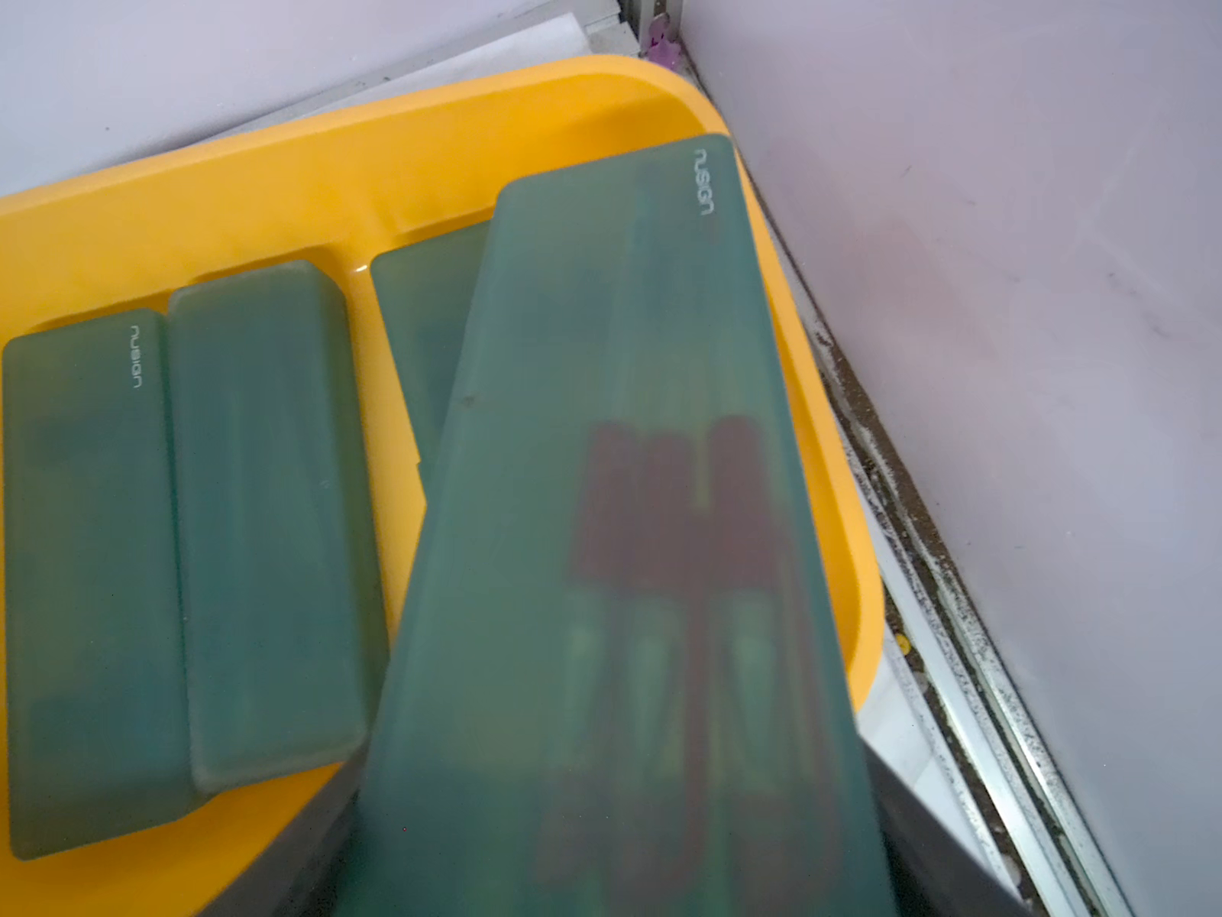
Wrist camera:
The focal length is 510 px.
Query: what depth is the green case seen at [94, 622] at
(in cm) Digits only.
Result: 19.9
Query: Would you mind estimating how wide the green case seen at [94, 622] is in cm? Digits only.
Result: 6.8
